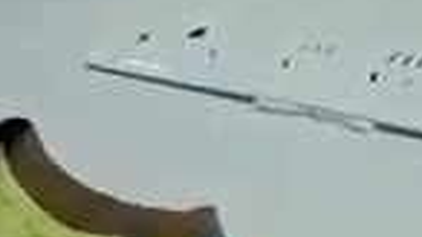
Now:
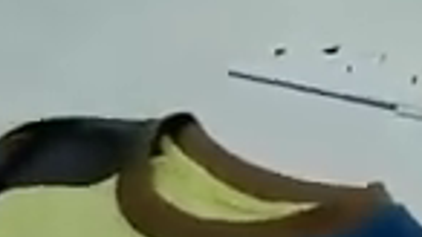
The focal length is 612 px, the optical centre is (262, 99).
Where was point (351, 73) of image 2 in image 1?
[213, 59]
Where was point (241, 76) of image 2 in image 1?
[96, 68]
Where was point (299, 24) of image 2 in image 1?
[178, 4]
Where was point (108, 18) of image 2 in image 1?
out of view
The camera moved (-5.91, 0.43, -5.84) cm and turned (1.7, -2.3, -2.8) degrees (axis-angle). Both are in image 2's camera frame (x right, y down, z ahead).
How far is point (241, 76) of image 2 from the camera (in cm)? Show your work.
Match in image 1: (96, 68)
Lens distortion: small
With the camera's turn undone = (96, 68) rotated by (-1.7, 2.3, 2.8) degrees = (124, 79)
Shift in x = 124 − 241 = -117 px
Pixels from centre = 124 − 262 = -138 px
Depth = (focal length × move right − pixels from centre × move ahead) / shift = (612 × (-5.91) − (-138) × (-5.84)) / (-117) = (-3616.92 − 805.92) / (-117) = -4422.84 / (-117) = 37.8 cm
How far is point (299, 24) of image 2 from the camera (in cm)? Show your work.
Match in image 1: (178, 4)
Lens distortion: small
With the camera's turn undone = (178, 4) rotated by (-1.7, 2.3, 2.8) degrees = (207, 20)
Shift in x = 207 − 299 = -92 px
Pixels from centre = 207 − 262 = -55 px
Depth = (focal length × move right − pixels from centre × move ahead) / shift = (612 × (-5.91) − (-55) × (-5.84)) / (-92) = (-3616.92 − 321.2) / (-92) = -3938.12 / (-92) = 42.8 cm
